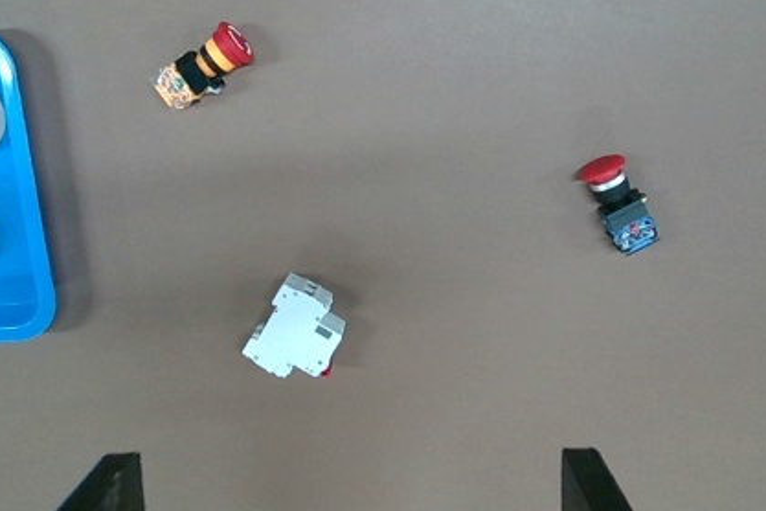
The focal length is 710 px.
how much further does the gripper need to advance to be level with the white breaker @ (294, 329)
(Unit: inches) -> 16.7 inches more.
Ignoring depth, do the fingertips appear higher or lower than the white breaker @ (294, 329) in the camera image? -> In the camera image, the fingertips appear lower than the white breaker @ (294, 329).
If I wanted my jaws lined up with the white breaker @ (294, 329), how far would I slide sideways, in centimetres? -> That's 7.2 centimetres left.
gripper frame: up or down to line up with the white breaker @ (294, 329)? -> It's down in the gripper's frame.
